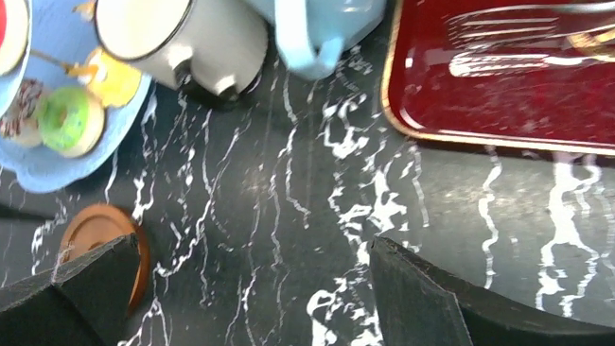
If you pull the red tray at [596, 108] toward the centre of the photo, on which side of it are you, left or right? left
If this photo were rotated 180 degrees, which side would the brown saucer at [99, 223] be on, left or right? right
